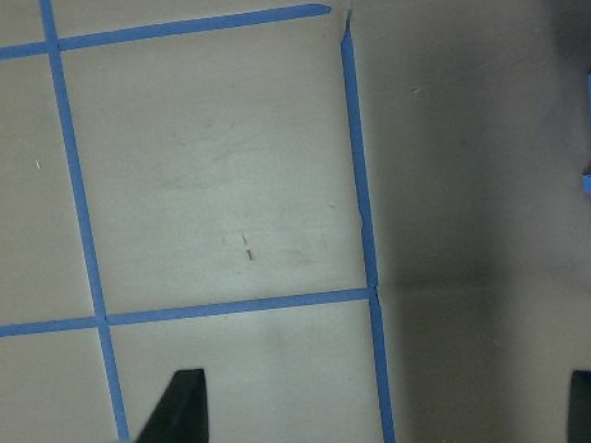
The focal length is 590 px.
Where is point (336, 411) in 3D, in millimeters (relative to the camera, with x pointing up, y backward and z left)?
(-167, -526, -36)

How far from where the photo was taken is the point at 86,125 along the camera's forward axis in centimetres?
50.0

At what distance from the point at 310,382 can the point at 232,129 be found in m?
0.228

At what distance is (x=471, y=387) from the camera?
1.668ft

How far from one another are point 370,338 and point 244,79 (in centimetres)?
24.3

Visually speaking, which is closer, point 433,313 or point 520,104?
point 520,104

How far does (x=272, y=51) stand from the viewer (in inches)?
18.58

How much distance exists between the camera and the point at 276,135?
1.591 ft

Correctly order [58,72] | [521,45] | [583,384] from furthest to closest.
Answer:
[58,72] → [521,45] → [583,384]

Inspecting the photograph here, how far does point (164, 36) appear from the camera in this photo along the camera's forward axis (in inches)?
18.85

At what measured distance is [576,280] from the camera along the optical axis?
48.1cm

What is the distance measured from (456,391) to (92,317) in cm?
32.3

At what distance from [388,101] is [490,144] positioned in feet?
0.295

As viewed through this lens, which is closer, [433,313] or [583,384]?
[583,384]

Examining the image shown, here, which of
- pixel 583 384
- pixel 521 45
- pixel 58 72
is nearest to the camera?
pixel 583 384

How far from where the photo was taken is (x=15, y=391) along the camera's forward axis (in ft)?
1.820

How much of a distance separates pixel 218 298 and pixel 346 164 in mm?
160

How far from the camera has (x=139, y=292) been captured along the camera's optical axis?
1.719ft

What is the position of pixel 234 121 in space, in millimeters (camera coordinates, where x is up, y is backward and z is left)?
(82, -486, 50)

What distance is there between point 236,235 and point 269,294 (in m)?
0.058

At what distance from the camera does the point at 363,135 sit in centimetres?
47.7

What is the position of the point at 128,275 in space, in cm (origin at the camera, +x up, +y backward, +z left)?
(-4.6, -52.2, 14.4)
